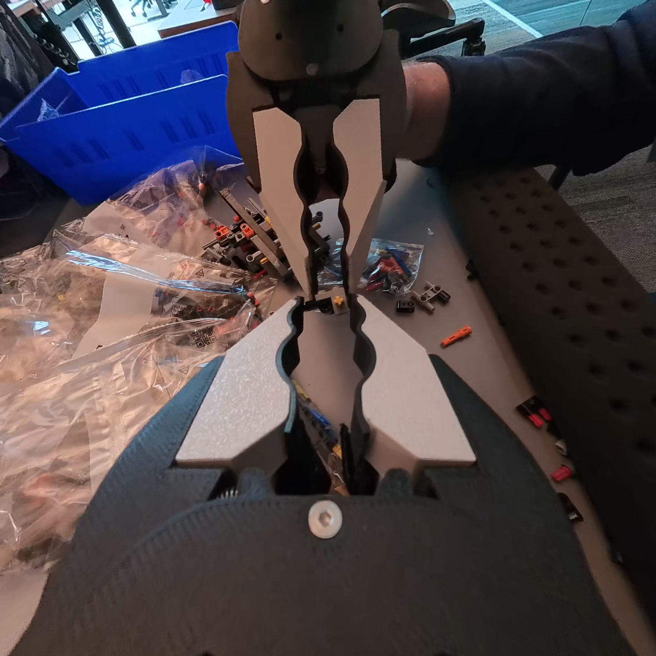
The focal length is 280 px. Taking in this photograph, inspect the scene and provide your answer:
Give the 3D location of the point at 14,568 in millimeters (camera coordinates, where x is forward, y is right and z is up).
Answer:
(165, -188, -144)

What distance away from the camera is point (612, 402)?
0.158 m

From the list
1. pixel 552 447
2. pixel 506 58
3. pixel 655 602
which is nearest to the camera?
pixel 655 602

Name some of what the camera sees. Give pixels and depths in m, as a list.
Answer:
- table (403, 268): 0.254 m
- loose bags (106, 319): 0.235 m

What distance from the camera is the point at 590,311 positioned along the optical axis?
19.1cm

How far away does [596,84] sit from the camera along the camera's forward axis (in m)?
0.236

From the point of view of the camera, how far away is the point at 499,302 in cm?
21.3

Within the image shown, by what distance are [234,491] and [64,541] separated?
7.78 inches

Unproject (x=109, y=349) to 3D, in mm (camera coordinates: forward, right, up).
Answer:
(197, -157, -16)

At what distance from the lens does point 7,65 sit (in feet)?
1.176

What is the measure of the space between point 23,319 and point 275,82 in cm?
30.6

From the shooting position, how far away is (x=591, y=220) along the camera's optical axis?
3.833 ft

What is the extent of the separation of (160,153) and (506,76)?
1.263ft

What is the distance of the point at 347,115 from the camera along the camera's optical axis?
141 millimetres

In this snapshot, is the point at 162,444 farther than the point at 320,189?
No

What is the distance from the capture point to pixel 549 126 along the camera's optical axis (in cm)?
25.2

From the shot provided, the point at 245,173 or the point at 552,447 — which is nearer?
the point at 552,447

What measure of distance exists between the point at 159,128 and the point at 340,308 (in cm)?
35.9
